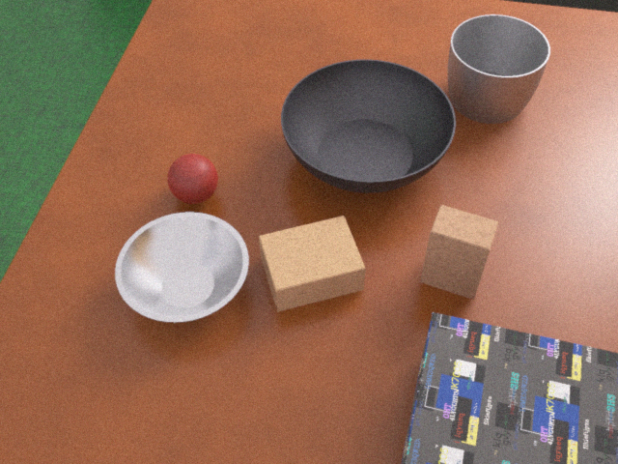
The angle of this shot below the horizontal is 53 degrees.
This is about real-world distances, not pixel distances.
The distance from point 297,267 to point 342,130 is 16.8cm.
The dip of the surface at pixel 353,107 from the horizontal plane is 44 degrees.
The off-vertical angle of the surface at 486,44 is 7 degrees.
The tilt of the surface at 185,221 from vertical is 34 degrees.
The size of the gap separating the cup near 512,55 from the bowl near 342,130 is 2.3cm.
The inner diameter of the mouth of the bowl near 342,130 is 13.7cm.
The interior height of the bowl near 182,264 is 2.7cm.
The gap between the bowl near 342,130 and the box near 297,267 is 2.4cm.
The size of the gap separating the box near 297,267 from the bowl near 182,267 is 1.1cm.
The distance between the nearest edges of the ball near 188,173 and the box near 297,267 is 6.4cm.
